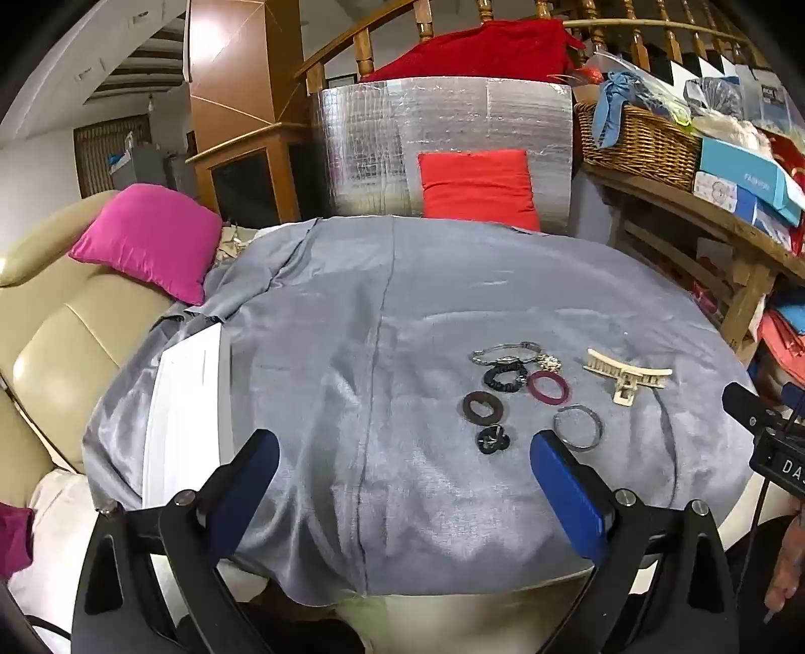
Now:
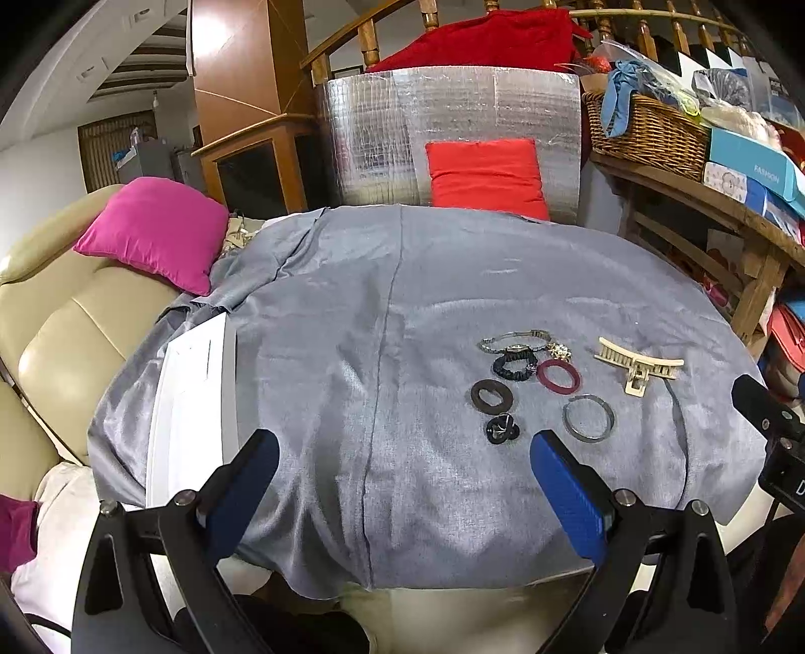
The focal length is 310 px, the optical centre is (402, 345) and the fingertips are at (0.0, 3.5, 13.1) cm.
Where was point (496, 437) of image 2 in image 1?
[487, 447]
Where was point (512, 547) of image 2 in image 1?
[505, 553]
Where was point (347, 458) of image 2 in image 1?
[343, 468]
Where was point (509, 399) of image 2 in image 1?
[499, 410]
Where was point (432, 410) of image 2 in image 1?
[424, 421]
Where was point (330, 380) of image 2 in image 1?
[324, 391]
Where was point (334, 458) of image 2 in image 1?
[329, 468]
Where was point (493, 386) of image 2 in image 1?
[484, 397]
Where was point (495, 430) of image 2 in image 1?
[486, 441]
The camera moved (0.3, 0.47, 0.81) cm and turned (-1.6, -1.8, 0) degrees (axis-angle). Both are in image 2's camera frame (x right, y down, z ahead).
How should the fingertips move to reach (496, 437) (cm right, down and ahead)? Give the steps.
Same point in image 1: (487, 447)
Lens distortion: small
Corrected for the turn = (487, 447) rotated by (1.6, 1.8, 0) degrees = (497, 438)
Parallax in x = 497 - 496 = 1 px, too small to triangulate
Depth by eye ≈ 29.5 cm
Right of the camera ≈ 9.6 cm
Down from the camera ≈ 9.4 cm
From the fingertips = (right, down, depth) - fingertips = (9.6, 9.4, 29.5) - (0.0, 3.5, 13.1) = (9.6, 5.9, 16.4) cm
Is that point where the fingertips would close? no
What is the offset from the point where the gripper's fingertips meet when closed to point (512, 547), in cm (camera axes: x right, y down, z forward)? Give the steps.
Same point in image 1: (505, 553)
Lens distortion: too large to triangulate
Depth by eye ≈ 23.1 cm
Right of the camera ≈ 10.4 cm
Down from the camera ≈ 18.9 cm
From the fingertips = (right, down, depth) - fingertips = (10.4, 18.9, 23.1) - (0.0, 3.5, 13.1) = (10.4, 15.4, 10.0) cm
Is that point where the fingertips would close? no
